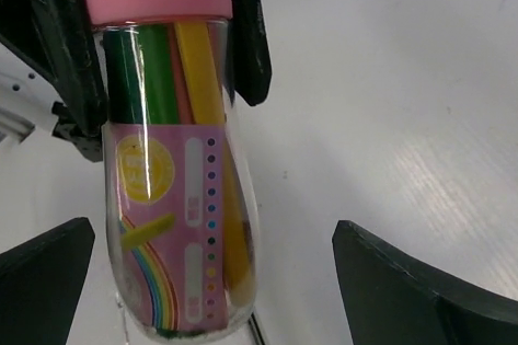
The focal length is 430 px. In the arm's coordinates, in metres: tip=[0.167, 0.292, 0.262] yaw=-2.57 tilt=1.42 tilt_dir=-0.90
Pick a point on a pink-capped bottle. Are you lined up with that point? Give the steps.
Pink-capped bottle: at (169, 187)
Going straight down, the gripper lands at: (210, 228)
Error right in the image ≈ 0.011 m (as if seen from straight overhead; perspective puts the point's pixel left of the landing spot)
Error up in the image ≈ -0.003 m
Image right, in the arm's axes = (cos(yaw), sin(yaw)) = (cos(-2.57), sin(-2.57)) = (-0.841, -0.541)
Image up, in the arm's axes = (-sin(yaw), cos(yaw)) = (0.541, -0.841)
Move = error right × image right + error up × image up = 0.011 × (-0.841, -0.541) + (-0.003) × (0.541, -0.841) = (-0.011, -0.003) m
New position = tip + move = (0.167, 0.292) + (-0.011, -0.003) = (0.156, 0.289) m
Length of the move = √((-0.011)² + (-0.003)²) = 0.011 m
Lined up (within 0.02 m)? 0.011 < 0.02, so yes
